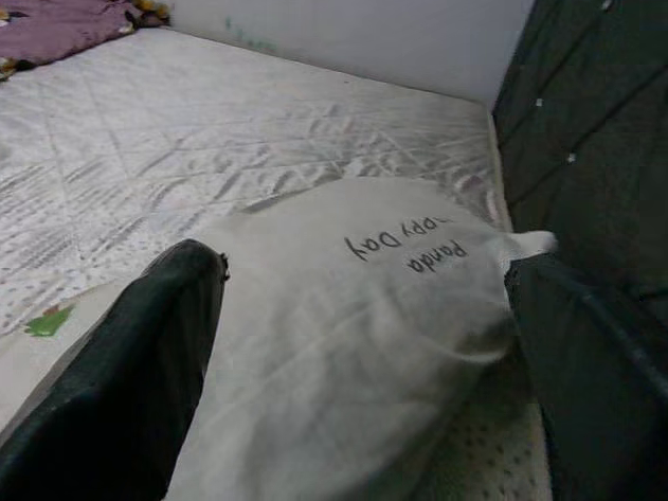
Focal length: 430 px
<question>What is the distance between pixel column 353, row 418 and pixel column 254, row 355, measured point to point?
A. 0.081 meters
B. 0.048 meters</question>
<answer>A</answer>
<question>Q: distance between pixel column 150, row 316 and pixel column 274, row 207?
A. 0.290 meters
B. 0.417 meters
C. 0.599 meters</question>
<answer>B</answer>
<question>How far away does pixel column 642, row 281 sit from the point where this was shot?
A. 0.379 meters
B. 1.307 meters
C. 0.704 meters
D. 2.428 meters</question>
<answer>A</answer>
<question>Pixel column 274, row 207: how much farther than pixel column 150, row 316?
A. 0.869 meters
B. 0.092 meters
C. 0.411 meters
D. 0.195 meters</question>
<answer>C</answer>
